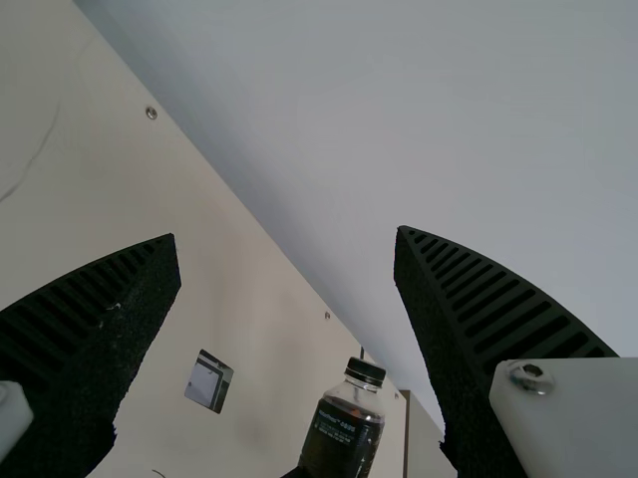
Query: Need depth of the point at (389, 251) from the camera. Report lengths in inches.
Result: 24.8
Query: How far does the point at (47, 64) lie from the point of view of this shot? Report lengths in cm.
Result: 32.7
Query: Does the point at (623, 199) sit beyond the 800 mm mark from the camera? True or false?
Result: false
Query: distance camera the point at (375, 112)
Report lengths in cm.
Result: 44.9
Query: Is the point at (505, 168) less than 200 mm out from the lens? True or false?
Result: false
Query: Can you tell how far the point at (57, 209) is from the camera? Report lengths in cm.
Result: 31.7
